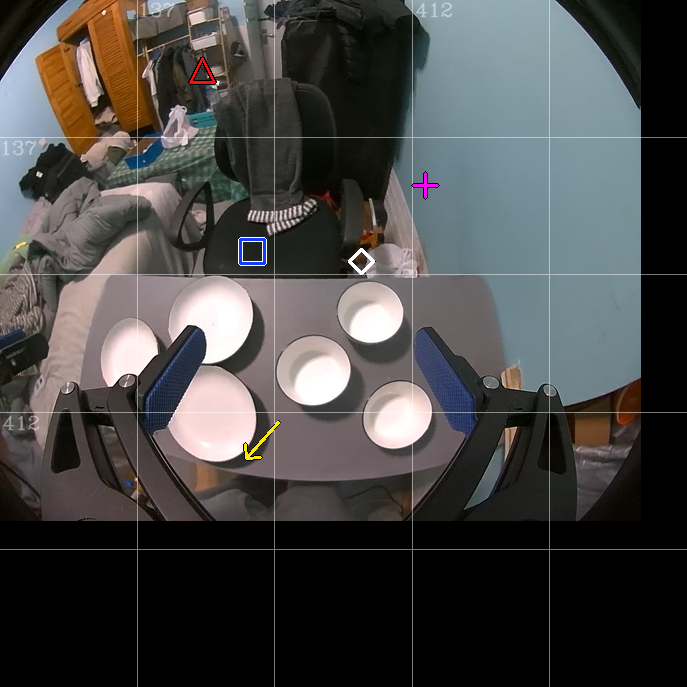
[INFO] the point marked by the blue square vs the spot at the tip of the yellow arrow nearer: spot at the tip of the yellow arrow
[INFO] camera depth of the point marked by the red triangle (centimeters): 135
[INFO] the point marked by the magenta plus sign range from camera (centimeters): 75
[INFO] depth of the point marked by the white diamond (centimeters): 95
